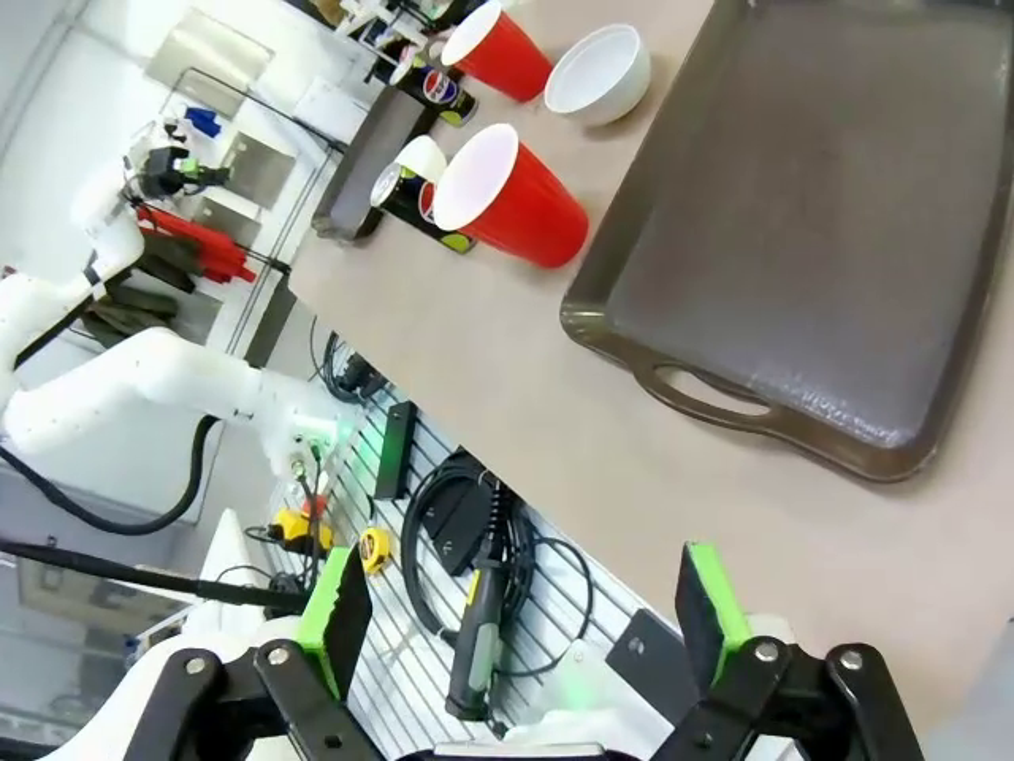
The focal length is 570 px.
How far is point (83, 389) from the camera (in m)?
0.741
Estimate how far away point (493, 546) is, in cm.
61.3
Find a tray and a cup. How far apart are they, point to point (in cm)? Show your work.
Tray: pixel (797, 246), depth ≈ 32.2 cm
Cup: pixel (498, 194), depth ≈ 39.9 cm
Offset across the image ≈ 19.6 cm
Depth offset = 39.9 - 32.2 = 7.7 cm
Distance = √(offset across the image² + depth offset²) = √(19.6² + 7.7²) = 21.1 cm
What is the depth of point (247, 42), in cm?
323.8
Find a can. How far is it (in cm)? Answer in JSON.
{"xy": [414, 78], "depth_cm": 66.5}
